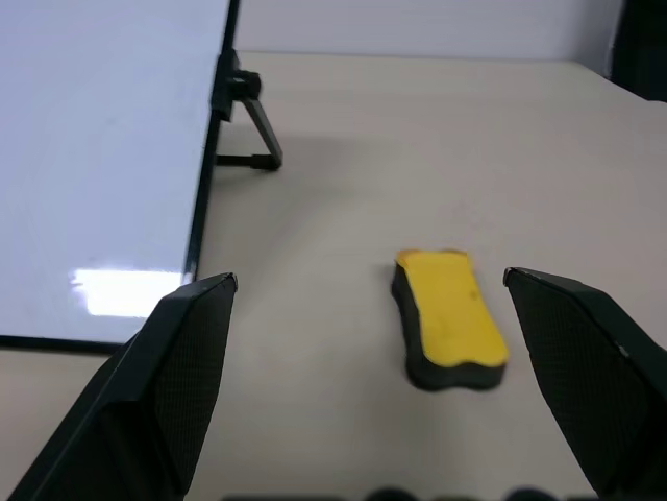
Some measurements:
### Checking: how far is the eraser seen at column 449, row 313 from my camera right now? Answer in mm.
Roughly 184 mm.

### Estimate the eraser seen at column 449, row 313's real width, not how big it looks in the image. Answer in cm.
Approximately 4.0 cm.

